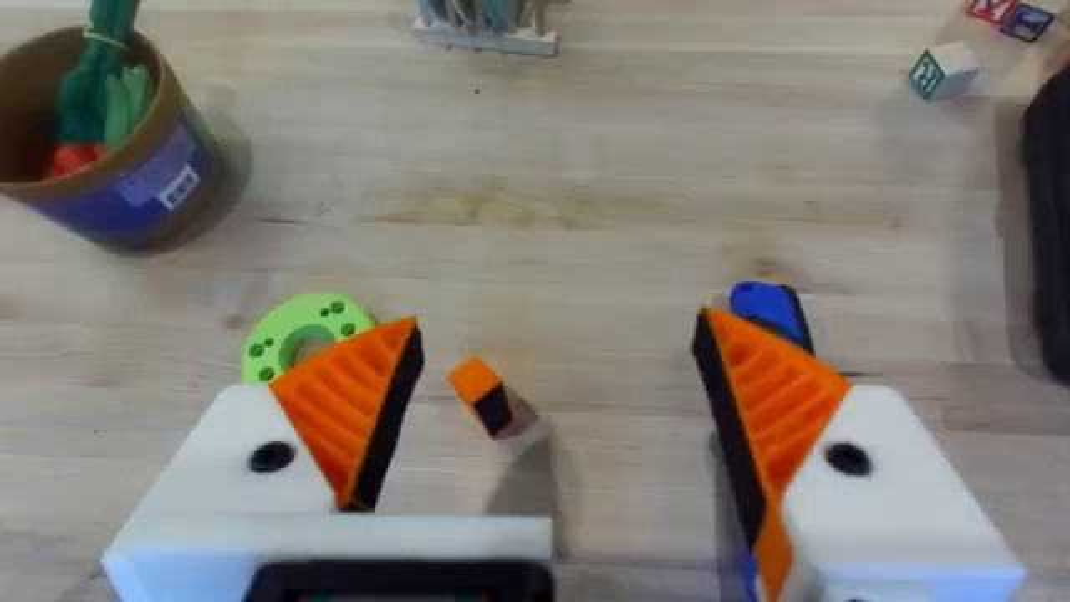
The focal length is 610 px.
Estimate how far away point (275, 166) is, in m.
0.49
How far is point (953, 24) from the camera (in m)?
0.53
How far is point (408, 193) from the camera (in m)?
0.47
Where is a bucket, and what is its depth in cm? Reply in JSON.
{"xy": [124, 168], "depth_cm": 38.7}
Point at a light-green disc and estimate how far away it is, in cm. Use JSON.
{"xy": [308, 335], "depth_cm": 41.5}
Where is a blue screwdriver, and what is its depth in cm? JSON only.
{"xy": [768, 308], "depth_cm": 38.4}
